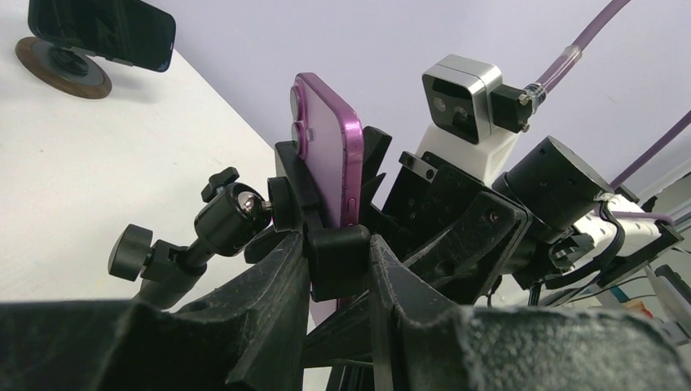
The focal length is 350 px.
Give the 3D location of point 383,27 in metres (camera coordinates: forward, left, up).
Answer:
(0.652, -0.061, 0.319)

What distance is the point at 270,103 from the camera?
2.397 ft

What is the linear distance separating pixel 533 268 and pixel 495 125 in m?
0.142

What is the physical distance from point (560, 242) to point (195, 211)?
39.0 cm

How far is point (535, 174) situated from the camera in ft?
0.771

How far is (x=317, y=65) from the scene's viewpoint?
692 mm

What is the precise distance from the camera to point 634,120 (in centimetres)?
68.3

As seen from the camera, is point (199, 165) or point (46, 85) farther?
point (199, 165)

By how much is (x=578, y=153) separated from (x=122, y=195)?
2.590 ft

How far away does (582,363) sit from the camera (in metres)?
0.030

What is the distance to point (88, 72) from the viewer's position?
436 mm

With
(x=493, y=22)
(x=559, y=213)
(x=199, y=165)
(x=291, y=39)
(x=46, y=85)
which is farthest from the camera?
(x=291, y=39)

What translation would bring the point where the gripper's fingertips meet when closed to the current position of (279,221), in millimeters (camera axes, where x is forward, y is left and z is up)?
(24, 30, 5)

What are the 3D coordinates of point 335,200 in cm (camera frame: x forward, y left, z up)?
(13.7, 0.6, 0.0)

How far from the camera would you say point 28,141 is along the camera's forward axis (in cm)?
32.7

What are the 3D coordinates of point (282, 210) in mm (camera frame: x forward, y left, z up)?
(169, 32, -5)

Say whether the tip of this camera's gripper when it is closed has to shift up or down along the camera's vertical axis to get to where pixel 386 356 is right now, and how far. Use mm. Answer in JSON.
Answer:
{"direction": "down", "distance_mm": 17}

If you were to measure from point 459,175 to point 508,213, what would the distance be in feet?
0.142

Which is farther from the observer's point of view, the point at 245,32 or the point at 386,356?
the point at 245,32

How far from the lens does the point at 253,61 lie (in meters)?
0.708

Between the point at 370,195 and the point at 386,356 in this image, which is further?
the point at 370,195

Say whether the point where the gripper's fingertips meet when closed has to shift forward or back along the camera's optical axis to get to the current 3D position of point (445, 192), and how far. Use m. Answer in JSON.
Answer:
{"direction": "forward", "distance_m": 0.057}

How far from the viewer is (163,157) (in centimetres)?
45.3

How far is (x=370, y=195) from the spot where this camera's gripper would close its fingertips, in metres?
0.097

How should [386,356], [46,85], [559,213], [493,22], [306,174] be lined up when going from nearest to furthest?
1. [386,356]
2. [306,174]
3. [559,213]
4. [46,85]
5. [493,22]

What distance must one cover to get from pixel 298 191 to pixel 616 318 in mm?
133

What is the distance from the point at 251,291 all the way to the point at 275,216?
9.0 cm
